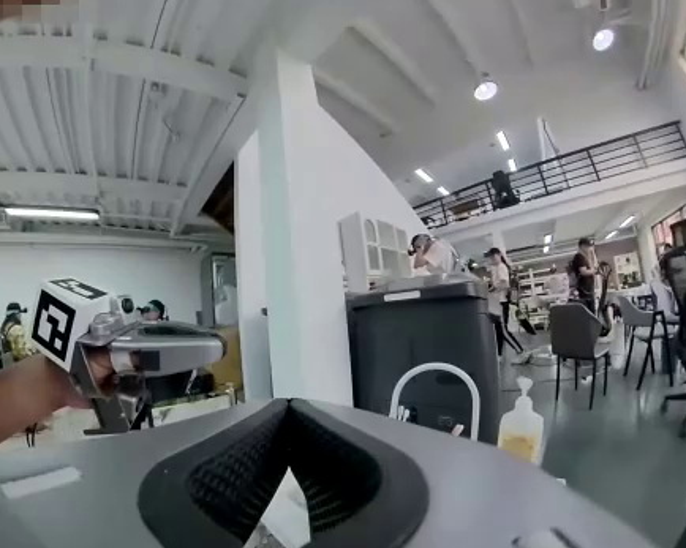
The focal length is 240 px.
1. Estimate the extra distance from the camera to pixel (x=228, y=389) compared with pixel (x=468, y=371).
0.27 m
2. How far back from the lens is pixel (x=459, y=182)?
5.50 m
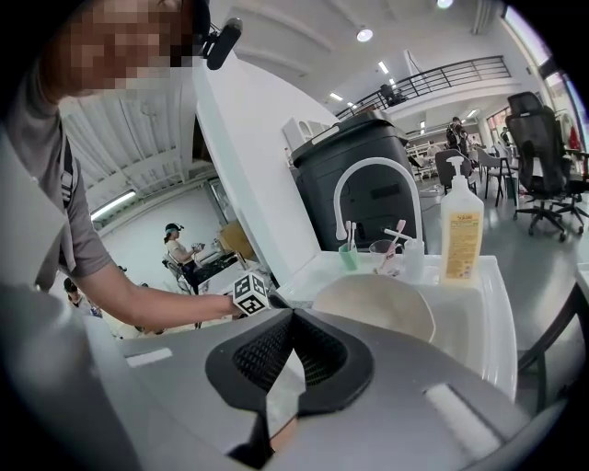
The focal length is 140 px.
3. Estimate the extra distance from the camera to pixel (x=287, y=187) compared with pixel (x=417, y=195).
0.39 m
4. How far back from the lens is pixel (x=393, y=138)?
0.43 m
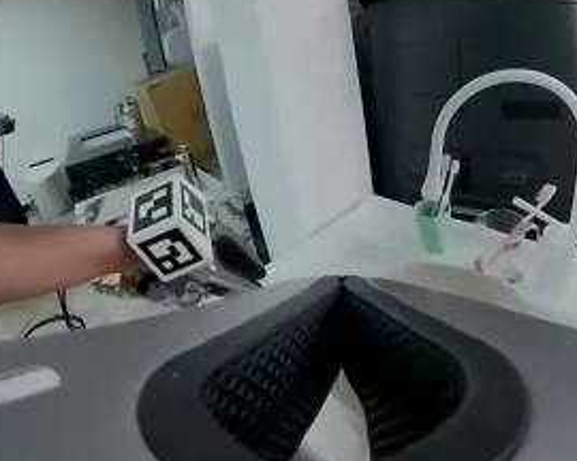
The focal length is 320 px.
5. Estimate the extra distance from the camera to pixel (x=223, y=152) compared with pixel (x=129, y=240).
1.22 m
6. How far back from the lens is pixel (x=449, y=231)?
0.58 m
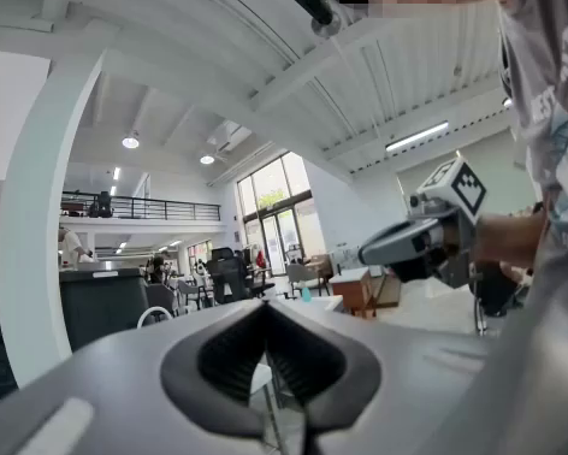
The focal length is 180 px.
7. Estimate the extra distance from the camera to pixel (x=326, y=57) compared with pixel (x=202, y=47).
0.18 m
8. How far back from the lens is pixel (x=385, y=104)?
2.12 m
